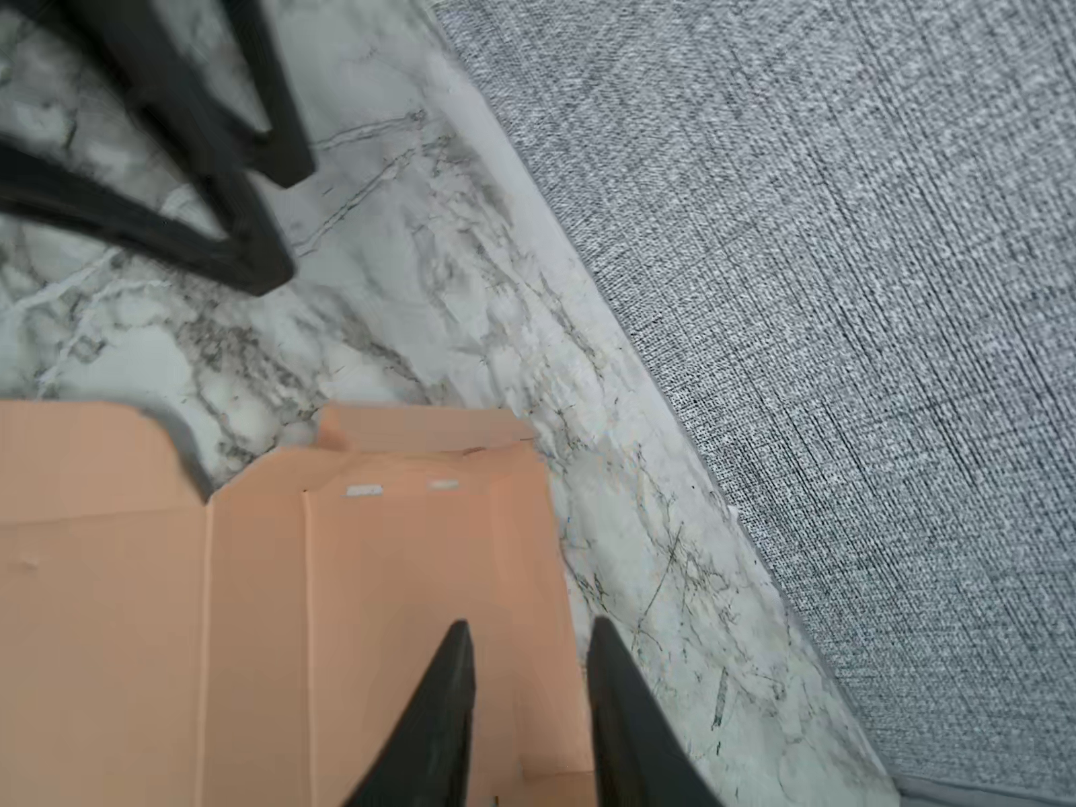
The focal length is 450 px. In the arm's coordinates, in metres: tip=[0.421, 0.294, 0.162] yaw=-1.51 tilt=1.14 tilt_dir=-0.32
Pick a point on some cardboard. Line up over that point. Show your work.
Cardboard: pixel (167, 648)
Spot straight below the gripper: (319, 664)
Error right in the image ≈ -0.055 m
Error up in the image ≈ 0.003 m
Image right, in the arm's axes = (cos(yaw), sin(yaw)) = (cos(-1.51), sin(-1.51)) = (0.061, -0.998)
Image up, in the arm's axes = (-sin(yaw), cos(yaw)) = (0.998, 0.061)
Move = error right × image right + error up × image up = -0.055 × (0.061, -0.998) + 0.003 × (0.998, 0.061) = (0.000, 0.055) m
Target = tip + move = (0.421, 0.294) + (0.000, 0.055) = (0.421, 0.349) m
Length of the move = √(0.000² + 0.055²) = 0.055 m
Lined up before moving (within 0.02 m)? 0.055 ≥ 0.02, so no
